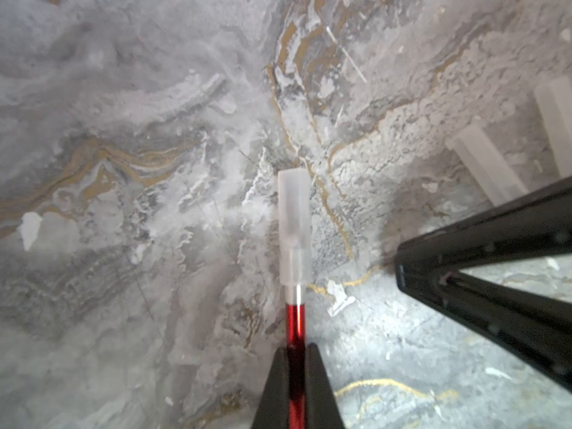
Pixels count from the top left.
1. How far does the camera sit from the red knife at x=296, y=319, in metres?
about 0.093 metres
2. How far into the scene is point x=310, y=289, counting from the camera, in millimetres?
about 97 millimetres
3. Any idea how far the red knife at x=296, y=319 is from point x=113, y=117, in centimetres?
about 9.8 centimetres
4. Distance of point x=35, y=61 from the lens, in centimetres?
about 9.1 centimetres
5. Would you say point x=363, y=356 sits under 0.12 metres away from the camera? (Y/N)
Y
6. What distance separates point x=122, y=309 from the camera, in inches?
about 3.6 inches
